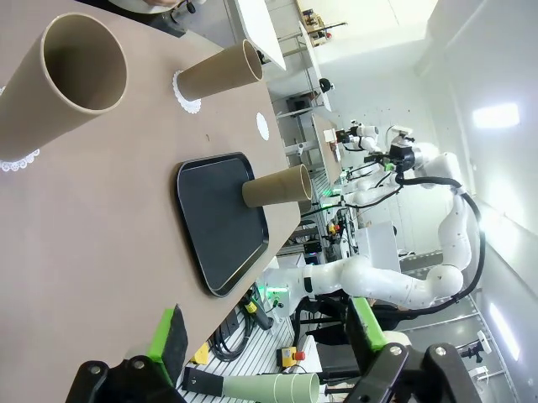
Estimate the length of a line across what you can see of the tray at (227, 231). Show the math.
Real size: about 26.0 cm
Edge pixels: (206, 159), (239, 278)
Size in the image = sqrt((239 - 206)^2 + (278 - 159)^2) = 123 px
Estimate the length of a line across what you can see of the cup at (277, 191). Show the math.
Real size: about 6.9 cm
Edge pixels: (273, 174), (280, 203)
Size in the image = sqrt((280 - 273)^2 + (203 - 174)^2) = 30 px
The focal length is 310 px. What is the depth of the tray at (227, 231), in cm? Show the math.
Depth = focal length * real size / size in the image = 310 * 26.0 / 123 = 65.5 cm
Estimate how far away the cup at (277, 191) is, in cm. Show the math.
Depth = focal length * real size / size in the image = 310 * 6.9 / 30 = 71.3 cm
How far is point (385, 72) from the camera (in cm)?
448.6
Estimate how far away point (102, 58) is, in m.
0.213
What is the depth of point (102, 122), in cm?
37.1
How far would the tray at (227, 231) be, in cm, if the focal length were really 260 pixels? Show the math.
Depth = focal length * real size / size in the image = 260 * 26.0 / 123 = 55.0 cm
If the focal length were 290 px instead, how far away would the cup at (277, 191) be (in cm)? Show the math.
Depth = focal length * real size / size in the image = 290 * 6.9 / 30 = 66.7 cm
